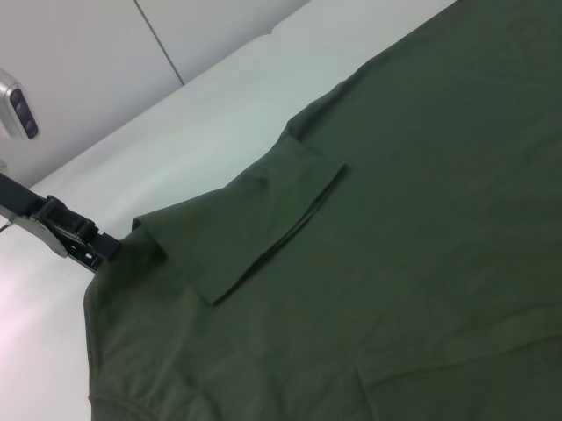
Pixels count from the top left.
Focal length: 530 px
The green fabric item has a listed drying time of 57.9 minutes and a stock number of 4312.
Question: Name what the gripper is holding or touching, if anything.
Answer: The edge of a dark green cloth

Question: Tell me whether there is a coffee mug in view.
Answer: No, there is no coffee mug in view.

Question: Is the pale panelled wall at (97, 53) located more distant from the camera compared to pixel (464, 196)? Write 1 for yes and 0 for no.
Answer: 1

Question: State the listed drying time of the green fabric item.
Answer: The listed drying time of the green fabric item is 57.9 minutes.

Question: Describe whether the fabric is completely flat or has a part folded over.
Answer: Part of the fabric is folded over on itself.

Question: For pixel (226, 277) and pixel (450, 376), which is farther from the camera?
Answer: pixel (226, 277)

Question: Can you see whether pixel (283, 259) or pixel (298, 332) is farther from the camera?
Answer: pixel (283, 259)

